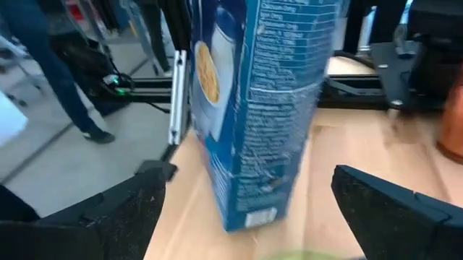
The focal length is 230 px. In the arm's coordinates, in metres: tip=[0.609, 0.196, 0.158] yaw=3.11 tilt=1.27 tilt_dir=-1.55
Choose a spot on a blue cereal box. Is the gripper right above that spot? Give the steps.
Blue cereal box: pixel (252, 108)
Where the gripper would land: below the image
Gap right in the image ≈ 0.004 m
Gap up in the image ≈ 0.050 m
Image right, in the arm's axes = (cos(yaw), sin(yaw)) = (cos(3.11), sin(3.11)) = (-1.000, 0.032)
Image up, in the arm's axes = (-sin(yaw), cos(yaw)) = (-0.032, -1.000)
Move = gap right * image right + gap up * image up = 0.004 * (-1.000, 0.032) + 0.050 * (-0.032, -1.000) = (-0.006, -0.050) m
New position = tip + move = (0.609, 0.196) + (-0.006, -0.050) = (0.603, 0.146) m
Length of the move = sqrt((-0.006)^2 + (-0.050)^2) = 0.050 m
Lined up (within 0.02 m)? 0.050 >= 0.02, so no
